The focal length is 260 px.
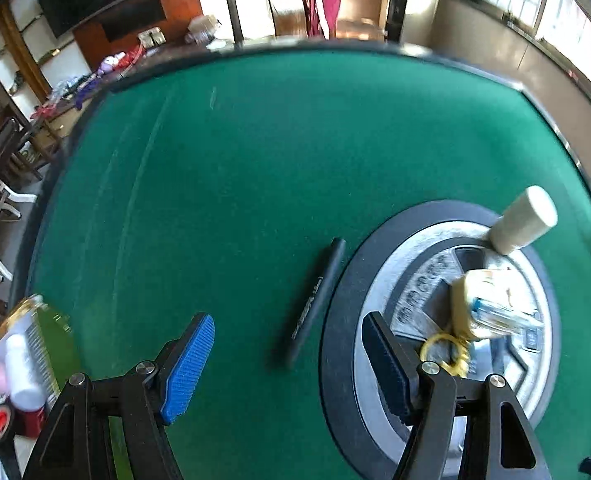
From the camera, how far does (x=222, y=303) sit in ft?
0.466

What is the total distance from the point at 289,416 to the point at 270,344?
43mm

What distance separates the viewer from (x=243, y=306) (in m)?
0.141

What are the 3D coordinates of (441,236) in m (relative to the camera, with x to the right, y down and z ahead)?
(0.102, -0.003, 0.158)

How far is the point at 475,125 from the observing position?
21.7 centimetres

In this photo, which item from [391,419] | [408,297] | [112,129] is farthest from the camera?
[112,129]

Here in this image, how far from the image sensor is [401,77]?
25.2cm

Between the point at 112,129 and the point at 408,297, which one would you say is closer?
the point at 408,297

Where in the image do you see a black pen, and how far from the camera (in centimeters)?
[314, 303], 13.4 centimeters

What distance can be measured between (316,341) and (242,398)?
2.06 inches

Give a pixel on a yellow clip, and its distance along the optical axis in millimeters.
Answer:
(447, 355), 123 millimeters

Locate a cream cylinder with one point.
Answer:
(523, 222)

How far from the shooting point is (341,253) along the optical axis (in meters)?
0.148

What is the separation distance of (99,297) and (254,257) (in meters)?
0.123

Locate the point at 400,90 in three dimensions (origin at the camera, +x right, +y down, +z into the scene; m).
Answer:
(0.120, -0.171, 0.237)

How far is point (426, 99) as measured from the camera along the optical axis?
232mm

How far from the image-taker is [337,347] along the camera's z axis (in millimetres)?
130

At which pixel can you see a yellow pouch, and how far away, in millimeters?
[463, 308], 124 millimeters

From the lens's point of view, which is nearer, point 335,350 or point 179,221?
point 335,350

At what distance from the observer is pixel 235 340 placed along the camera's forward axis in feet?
0.435

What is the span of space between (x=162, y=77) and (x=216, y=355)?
0.362 meters
